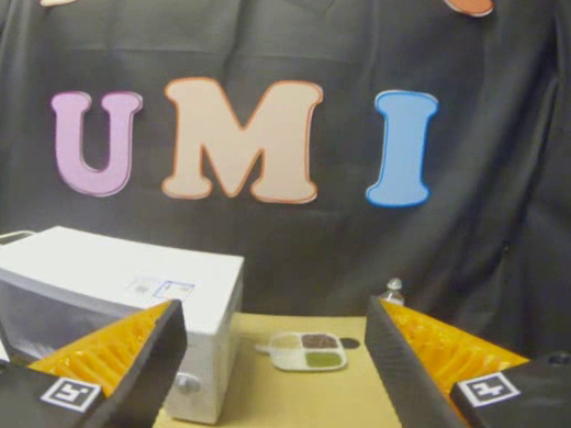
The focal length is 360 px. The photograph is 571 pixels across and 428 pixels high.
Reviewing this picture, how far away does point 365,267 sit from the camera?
0.890 m

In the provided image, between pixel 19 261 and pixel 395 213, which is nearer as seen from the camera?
pixel 19 261

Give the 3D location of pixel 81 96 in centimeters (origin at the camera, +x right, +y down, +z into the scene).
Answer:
(-50.5, -30.9, 71.4)

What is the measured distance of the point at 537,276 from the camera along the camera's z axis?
755mm

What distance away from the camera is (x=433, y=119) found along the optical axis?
0.793 metres

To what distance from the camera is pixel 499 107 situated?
2.476 feet

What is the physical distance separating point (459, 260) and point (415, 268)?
5.39 inches

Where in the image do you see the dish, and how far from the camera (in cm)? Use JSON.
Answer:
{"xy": [308, 351], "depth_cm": 70.7}

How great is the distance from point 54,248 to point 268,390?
490mm

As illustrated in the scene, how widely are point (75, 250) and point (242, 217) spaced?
40.3cm

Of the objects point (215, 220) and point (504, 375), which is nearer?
point (504, 375)

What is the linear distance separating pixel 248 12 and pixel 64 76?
20.38 inches

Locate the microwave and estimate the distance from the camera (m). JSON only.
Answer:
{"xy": [164, 284], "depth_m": 0.503}

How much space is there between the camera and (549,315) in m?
0.682

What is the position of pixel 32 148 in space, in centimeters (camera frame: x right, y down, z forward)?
(-67.4, -16.5, 74.6)

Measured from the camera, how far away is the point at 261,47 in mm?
748

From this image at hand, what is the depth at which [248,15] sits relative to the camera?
727 millimetres

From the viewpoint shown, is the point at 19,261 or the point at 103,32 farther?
the point at 103,32

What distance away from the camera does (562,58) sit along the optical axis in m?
0.667
